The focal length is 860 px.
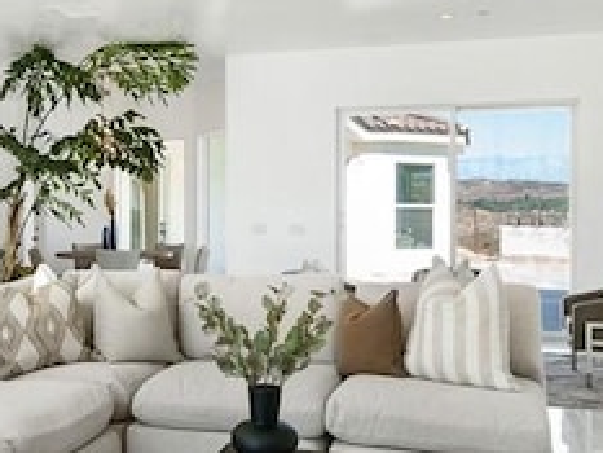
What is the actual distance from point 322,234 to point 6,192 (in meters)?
3.53

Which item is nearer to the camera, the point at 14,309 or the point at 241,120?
the point at 14,309

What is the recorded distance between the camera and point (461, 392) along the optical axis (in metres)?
3.69

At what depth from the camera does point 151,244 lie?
12585 millimetres

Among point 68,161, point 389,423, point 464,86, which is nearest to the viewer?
point 389,423

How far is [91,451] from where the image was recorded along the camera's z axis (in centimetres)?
346

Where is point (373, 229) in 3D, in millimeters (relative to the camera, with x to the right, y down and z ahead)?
(687, 24, 8845)

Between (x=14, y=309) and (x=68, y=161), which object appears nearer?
(x=14, y=309)

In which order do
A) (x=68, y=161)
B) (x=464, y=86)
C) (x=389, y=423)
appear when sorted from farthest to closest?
(x=464, y=86)
(x=68, y=161)
(x=389, y=423)

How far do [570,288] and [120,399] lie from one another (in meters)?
5.65

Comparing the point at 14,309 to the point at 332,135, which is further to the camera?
the point at 332,135

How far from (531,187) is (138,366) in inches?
213

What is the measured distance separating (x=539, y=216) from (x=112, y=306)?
5369mm

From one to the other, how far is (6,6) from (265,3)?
2024 millimetres

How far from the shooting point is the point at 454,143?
861 centimetres

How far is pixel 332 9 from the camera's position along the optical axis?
6931 mm

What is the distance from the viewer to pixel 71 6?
6.58 meters

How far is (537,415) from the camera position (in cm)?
350

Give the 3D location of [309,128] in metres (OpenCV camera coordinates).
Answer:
(0.04, -0.99, 8.77)

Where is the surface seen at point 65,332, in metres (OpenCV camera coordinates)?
(-1.15, 0.52, 4.08)

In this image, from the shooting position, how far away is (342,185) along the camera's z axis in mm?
8768

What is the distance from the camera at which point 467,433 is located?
342 centimetres

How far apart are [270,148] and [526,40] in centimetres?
260
